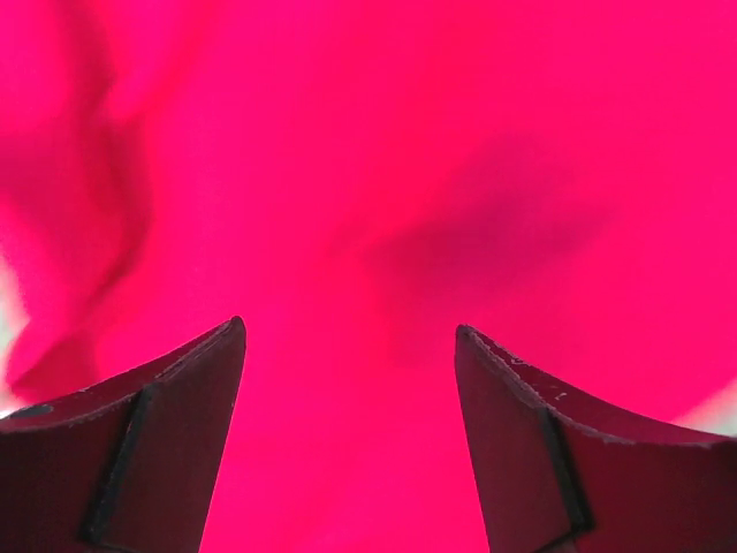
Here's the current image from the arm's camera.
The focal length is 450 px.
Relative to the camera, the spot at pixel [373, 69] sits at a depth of 19 cm.
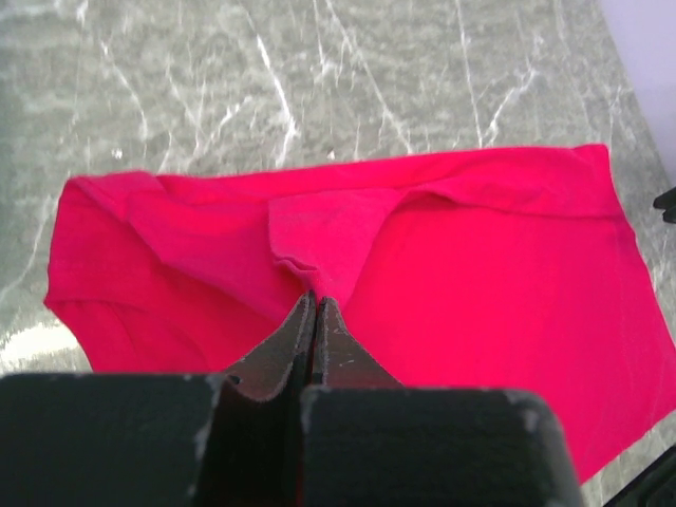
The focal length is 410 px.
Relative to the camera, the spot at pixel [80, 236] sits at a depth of 27 cm.
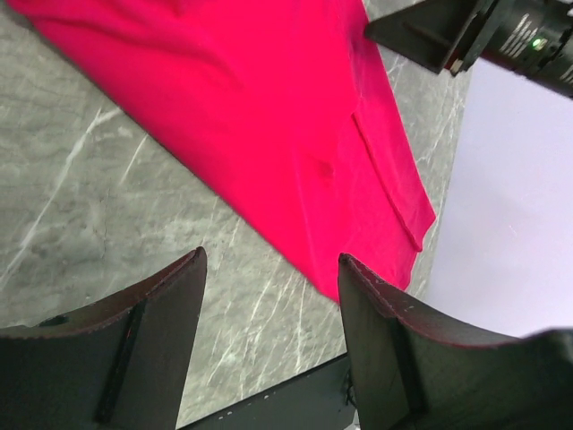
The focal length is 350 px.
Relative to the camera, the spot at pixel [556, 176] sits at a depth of 69 cm.
